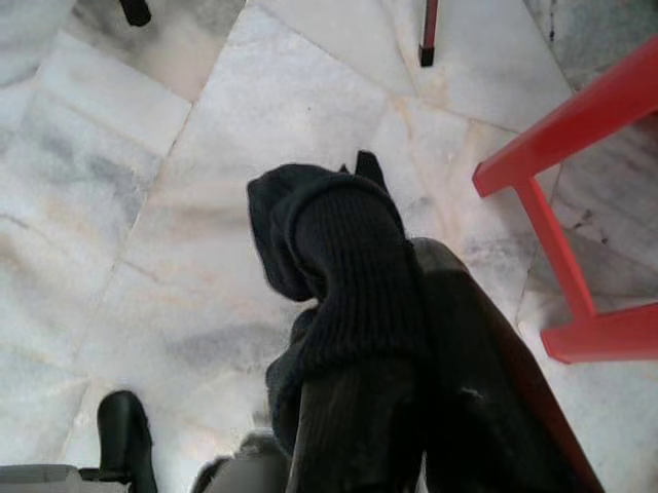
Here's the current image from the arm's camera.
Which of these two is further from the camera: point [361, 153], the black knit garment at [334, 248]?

point [361, 153]

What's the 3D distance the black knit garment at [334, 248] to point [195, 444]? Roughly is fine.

67 centimetres

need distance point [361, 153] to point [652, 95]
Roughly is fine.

42 centimetres

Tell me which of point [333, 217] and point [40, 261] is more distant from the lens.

point [40, 261]

